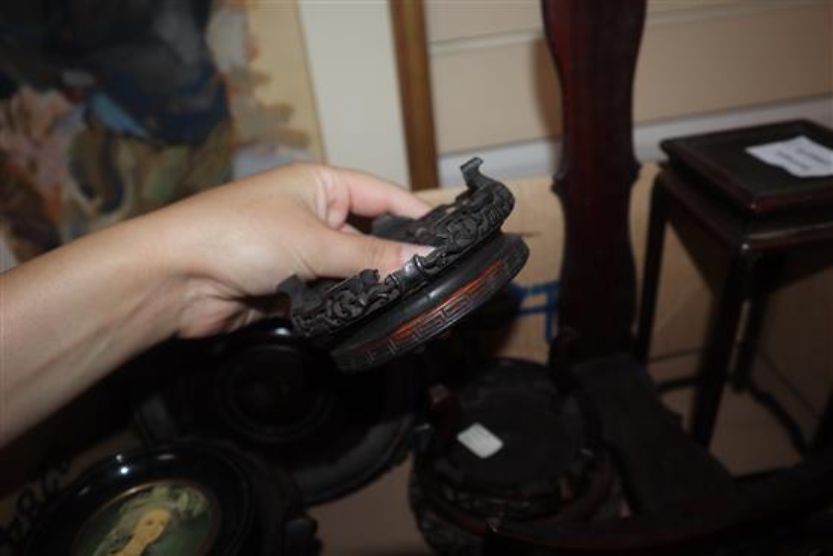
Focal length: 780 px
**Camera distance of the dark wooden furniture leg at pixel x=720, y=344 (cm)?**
approximately 55.9 cm

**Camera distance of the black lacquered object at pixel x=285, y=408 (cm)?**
approximately 58.8 cm

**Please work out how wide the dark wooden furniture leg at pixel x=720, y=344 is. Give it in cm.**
approximately 1.9 cm

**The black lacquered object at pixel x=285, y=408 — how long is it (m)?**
approximately 0.202 m

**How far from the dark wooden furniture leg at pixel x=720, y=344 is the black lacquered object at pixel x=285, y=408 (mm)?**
approximately 321 mm

